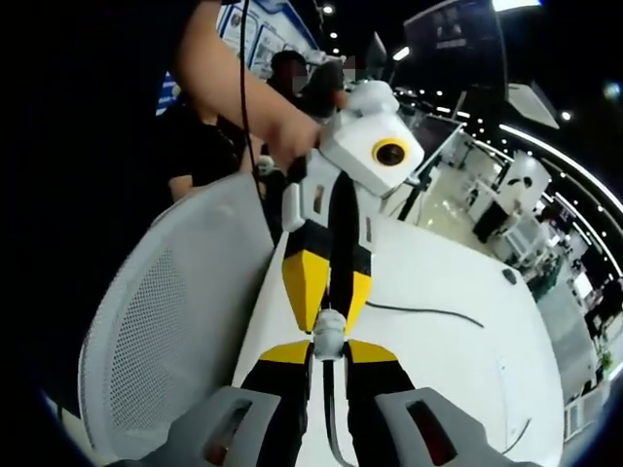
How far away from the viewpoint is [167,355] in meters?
0.165

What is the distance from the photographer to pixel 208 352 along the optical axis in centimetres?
22.6

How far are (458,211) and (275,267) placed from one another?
4249 mm

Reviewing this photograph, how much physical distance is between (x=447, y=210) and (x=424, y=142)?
130.28 inches

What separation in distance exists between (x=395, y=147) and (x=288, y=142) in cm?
10.2

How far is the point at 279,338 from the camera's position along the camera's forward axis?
0.912 feet

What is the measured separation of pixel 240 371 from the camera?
8.69 inches

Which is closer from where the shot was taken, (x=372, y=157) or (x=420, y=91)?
(x=372, y=157)

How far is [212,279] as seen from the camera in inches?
10.50

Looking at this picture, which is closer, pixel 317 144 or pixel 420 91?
pixel 317 144

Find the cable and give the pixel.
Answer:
(328, 403)

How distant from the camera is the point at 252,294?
1.097 ft

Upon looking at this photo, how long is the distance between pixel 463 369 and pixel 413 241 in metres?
0.394

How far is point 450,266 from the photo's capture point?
0.546m

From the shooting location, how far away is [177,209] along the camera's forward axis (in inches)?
8.11

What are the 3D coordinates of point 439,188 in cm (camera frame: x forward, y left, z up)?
(394.8, -265.2, 119.1)

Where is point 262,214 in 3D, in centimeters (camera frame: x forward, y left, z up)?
(37.5, 10.9, 5.1)

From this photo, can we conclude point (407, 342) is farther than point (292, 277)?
Yes
